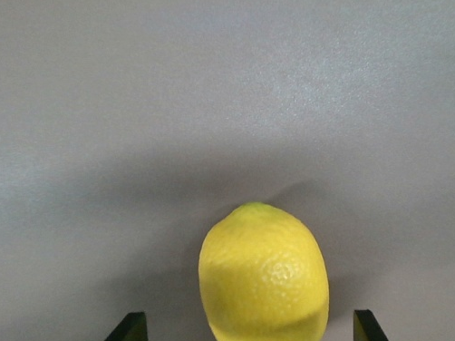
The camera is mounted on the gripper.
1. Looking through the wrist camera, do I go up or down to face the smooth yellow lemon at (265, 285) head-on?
Up
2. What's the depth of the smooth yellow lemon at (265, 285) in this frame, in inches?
About 6.2 inches
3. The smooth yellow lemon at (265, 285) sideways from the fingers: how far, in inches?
Right by 0.3 inches
